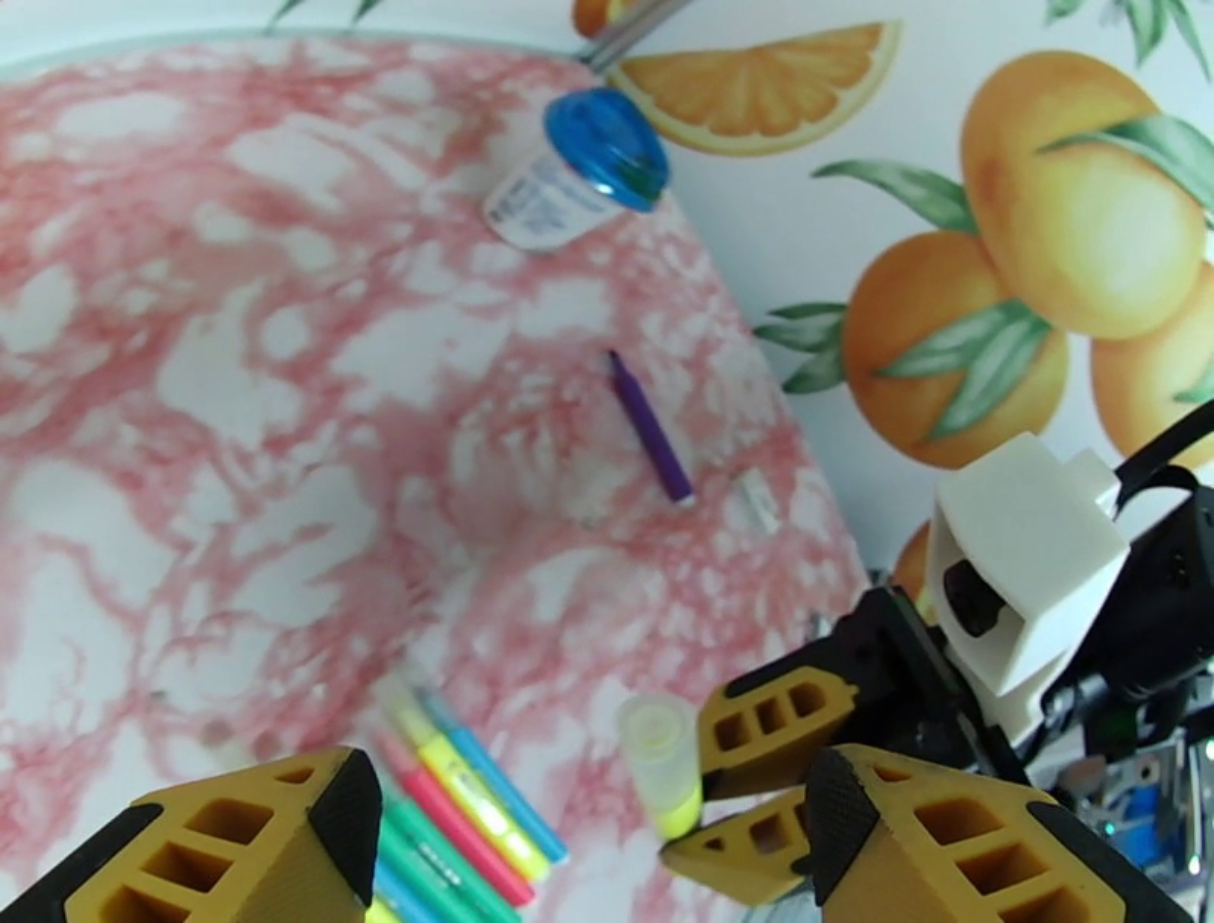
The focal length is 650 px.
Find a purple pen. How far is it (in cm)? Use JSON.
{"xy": [630, 392], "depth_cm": 45.4}
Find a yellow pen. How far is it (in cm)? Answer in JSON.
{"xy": [440, 758], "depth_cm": 26.3}
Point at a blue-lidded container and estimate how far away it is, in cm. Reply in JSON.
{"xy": [597, 167], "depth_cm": 35.2}
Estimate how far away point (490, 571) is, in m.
0.334
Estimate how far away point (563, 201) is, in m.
0.381
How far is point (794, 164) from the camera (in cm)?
61.2
